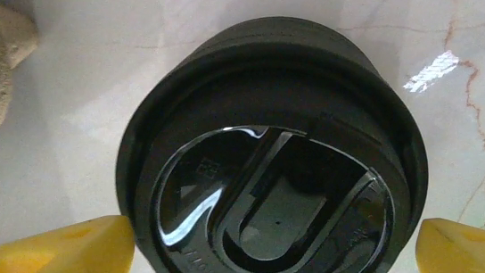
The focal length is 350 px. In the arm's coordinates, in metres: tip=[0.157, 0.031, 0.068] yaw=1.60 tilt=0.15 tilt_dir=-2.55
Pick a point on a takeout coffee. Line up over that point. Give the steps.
Takeout coffee: at (272, 162)
Going straight down, the gripper lands at: (275, 234)
Offset right in the picture ~ -0.001 m
Offset up in the picture ~ 0.024 m
Picture right, in the arm's axes = (cos(yaw), sin(yaw)) = (cos(1.60), sin(1.60)) = (-0.029, 1.000)
Picture up, in the arm's axes = (-sin(yaw), cos(yaw)) = (-1.000, -0.029)
Move = offset right * picture right + offset up * picture up = -0.001 * (-0.029, 1.000) + 0.024 * (-1.000, -0.029) = (-0.024, -0.002) m
Target = tip + move = (0.157, 0.031) + (-0.024, -0.002) = (0.133, 0.029) m
Length of the move = sqrt((-0.024)**2 + (-0.002)**2) = 0.024 m
Lined up already (within 0.02 m)? 0.024 >= 0.02, so no
